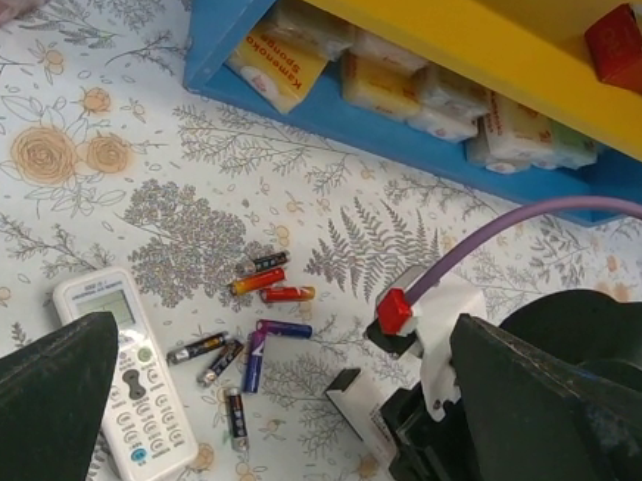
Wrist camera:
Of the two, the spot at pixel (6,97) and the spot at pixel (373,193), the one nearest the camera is the spot at pixel (6,97).
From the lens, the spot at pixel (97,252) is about 366 mm away.
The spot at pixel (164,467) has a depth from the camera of 334 mm.
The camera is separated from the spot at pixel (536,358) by 112 mm.
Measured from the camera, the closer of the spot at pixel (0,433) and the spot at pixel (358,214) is the spot at pixel (0,433).
